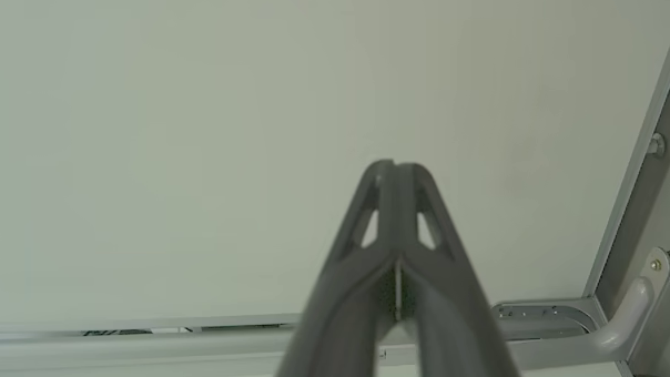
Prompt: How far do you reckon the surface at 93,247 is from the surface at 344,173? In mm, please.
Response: approximately 362 mm

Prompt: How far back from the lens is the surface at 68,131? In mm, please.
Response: approximately 663 mm

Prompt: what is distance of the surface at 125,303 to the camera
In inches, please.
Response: approximately 33.9 in

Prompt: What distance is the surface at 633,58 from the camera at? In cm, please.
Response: approximately 62.3 cm

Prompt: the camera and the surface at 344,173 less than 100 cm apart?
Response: yes

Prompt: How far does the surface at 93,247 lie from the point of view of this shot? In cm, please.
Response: approximately 78.2 cm

